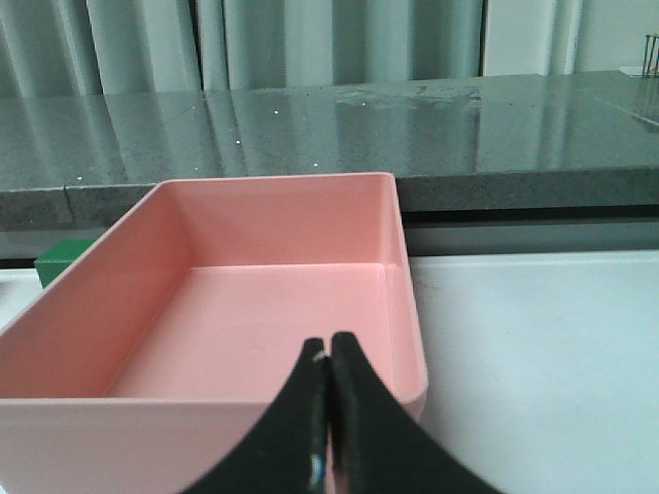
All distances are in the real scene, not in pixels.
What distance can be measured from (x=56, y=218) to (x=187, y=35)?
66.7 centimetres

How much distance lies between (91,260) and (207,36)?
82.9cm

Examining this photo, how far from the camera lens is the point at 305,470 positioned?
65 millimetres

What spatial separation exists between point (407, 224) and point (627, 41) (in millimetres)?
816

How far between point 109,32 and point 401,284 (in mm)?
1020

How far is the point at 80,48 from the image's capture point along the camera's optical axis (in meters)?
1.112

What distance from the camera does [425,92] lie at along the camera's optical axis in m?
0.958

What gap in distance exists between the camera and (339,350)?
10.3cm

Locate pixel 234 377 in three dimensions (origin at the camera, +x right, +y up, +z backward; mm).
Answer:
(-71, -110, -393)

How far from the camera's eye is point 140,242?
1.500ft

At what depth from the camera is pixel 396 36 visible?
1.078m

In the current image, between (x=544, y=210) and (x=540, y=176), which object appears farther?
(x=544, y=210)

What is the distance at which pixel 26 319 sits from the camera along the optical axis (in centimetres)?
31.2

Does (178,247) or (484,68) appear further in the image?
(484,68)

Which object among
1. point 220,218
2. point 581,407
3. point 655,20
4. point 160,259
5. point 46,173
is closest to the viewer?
point 581,407

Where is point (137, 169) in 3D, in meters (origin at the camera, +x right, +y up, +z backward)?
(-0.218, 0.076, -0.588)

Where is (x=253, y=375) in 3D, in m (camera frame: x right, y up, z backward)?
(-0.056, -0.108, -0.394)

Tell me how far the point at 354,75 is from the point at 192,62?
0.358 metres

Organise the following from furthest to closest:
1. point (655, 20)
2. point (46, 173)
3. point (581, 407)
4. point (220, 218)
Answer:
point (655, 20) > point (46, 173) > point (220, 218) > point (581, 407)

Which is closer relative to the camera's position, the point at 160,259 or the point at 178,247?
the point at 160,259

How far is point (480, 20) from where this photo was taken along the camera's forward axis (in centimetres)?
104.6

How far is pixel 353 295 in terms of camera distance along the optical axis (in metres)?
0.489

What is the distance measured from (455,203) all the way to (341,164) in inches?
5.28
